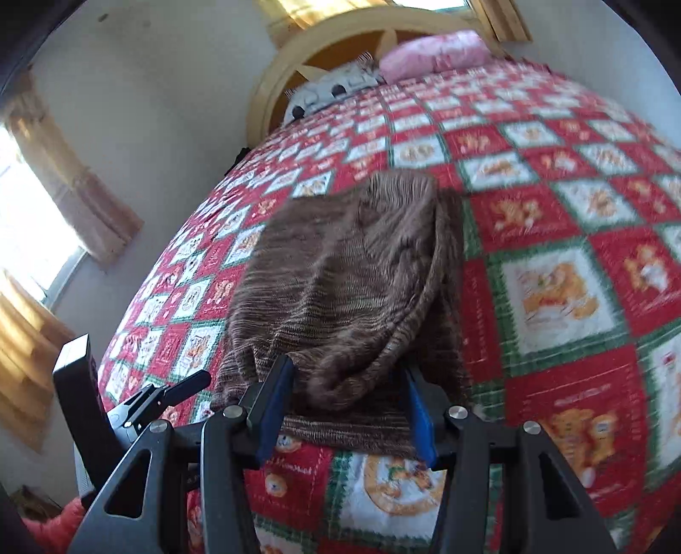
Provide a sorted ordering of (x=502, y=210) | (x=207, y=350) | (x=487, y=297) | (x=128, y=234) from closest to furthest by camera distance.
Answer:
(x=487, y=297), (x=502, y=210), (x=207, y=350), (x=128, y=234)

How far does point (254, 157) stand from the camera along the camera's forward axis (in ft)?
3.299

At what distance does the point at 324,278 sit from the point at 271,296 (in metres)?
0.046

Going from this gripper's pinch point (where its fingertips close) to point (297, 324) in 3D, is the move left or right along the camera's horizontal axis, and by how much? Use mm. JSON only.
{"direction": "left", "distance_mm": 30}

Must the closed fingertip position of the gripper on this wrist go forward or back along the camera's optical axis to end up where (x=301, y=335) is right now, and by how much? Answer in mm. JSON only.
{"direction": "forward", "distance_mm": 31}

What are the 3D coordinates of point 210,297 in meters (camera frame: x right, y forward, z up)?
(-0.200, 0.358, -0.007)

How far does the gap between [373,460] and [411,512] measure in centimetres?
3.9

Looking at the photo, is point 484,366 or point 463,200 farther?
point 463,200

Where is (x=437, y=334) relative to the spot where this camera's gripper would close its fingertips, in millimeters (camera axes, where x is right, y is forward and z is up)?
(49, 2, 15)

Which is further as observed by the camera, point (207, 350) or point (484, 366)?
point (207, 350)

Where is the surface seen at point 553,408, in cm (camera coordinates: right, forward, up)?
(10.9, 9.2, -6.0)

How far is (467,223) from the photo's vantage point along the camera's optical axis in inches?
8.26

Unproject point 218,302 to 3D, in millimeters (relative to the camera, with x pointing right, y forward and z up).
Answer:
(-174, 335, -13)

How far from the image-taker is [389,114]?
0.551 metres

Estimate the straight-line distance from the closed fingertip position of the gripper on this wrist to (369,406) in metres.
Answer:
0.031

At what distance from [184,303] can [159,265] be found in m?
0.425

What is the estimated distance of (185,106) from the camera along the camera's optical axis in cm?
142.4

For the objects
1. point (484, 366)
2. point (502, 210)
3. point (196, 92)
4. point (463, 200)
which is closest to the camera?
point (484, 366)

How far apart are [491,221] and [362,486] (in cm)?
22.4

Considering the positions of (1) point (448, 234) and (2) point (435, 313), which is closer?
(2) point (435, 313)

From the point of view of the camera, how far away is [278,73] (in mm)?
1229

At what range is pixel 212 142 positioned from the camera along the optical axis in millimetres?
1701

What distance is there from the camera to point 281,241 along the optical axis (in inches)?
9.79

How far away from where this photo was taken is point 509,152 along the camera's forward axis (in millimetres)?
255

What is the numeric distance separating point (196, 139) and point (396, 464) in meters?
2.455

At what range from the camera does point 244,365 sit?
0.528 feet

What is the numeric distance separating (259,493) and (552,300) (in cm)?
23.4
